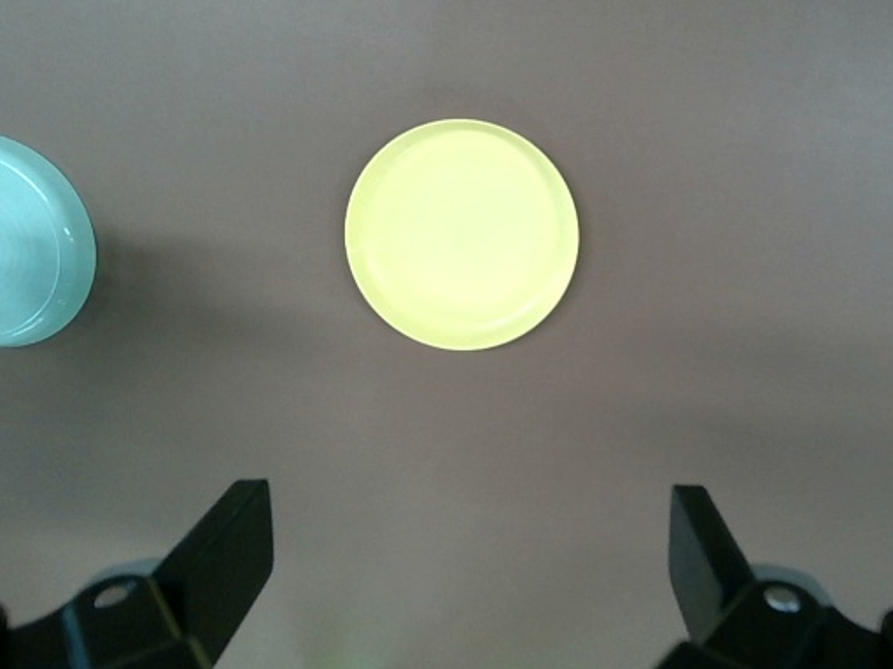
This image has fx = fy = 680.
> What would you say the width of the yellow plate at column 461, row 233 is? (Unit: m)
0.186m.
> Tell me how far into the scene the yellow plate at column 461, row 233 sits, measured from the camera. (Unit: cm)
55.0cm.
